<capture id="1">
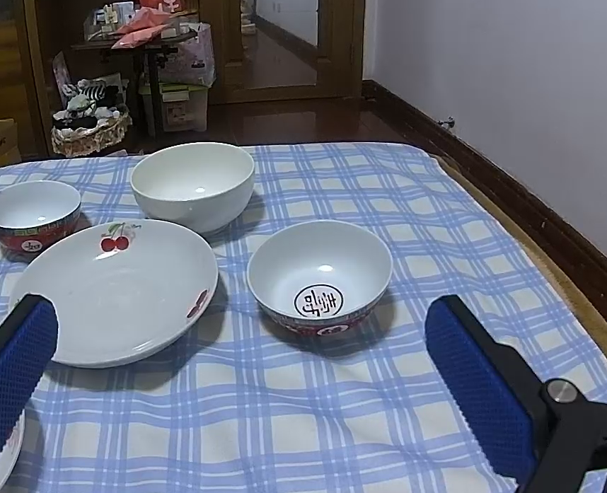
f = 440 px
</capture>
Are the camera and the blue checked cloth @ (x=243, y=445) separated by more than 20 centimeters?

Yes.

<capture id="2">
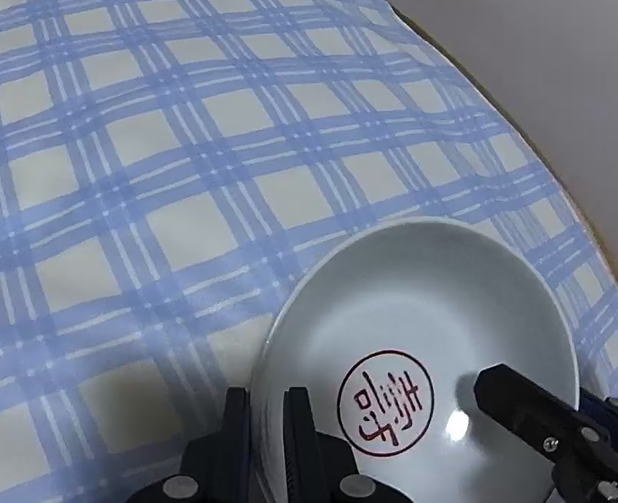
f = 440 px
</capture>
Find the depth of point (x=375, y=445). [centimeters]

Close to 15.2 centimeters.

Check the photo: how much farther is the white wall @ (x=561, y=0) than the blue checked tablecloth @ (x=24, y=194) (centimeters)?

by 58.8 centimeters

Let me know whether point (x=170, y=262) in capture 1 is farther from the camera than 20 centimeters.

Yes.

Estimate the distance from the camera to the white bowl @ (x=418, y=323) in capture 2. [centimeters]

Depth: 16.7 centimeters.

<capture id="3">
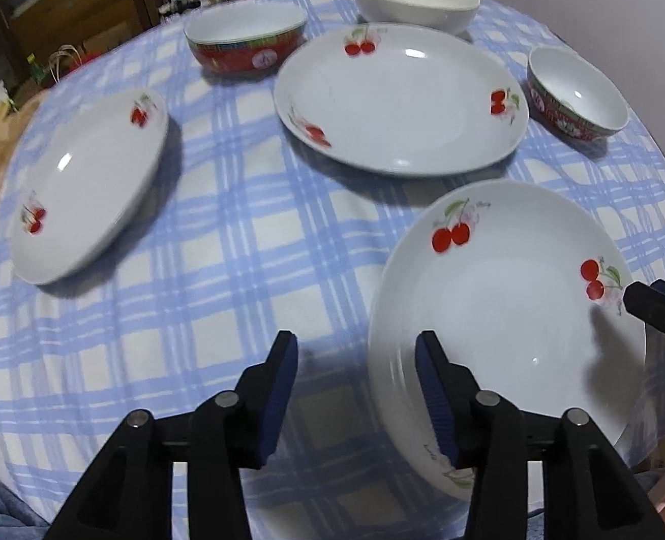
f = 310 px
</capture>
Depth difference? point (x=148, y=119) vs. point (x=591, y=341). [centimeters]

Close to 6.5 centimeters.

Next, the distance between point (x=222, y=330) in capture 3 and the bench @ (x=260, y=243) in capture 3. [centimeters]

Somewhere around 5.5 centimeters.

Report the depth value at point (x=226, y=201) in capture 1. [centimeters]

41.6 centimeters from the camera.

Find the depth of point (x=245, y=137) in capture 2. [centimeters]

The depth is 20.9 centimeters.

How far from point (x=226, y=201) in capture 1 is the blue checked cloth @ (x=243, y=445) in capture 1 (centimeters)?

Roughly 23.7 centimeters.

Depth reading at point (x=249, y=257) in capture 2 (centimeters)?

It's 17.8 centimeters away.

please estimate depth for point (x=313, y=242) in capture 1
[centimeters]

38.7 centimeters or so.

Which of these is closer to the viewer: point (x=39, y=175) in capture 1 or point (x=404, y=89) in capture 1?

point (x=39, y=175) in capture 1

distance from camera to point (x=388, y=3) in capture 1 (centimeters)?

Depth: 189.1 centimeters.

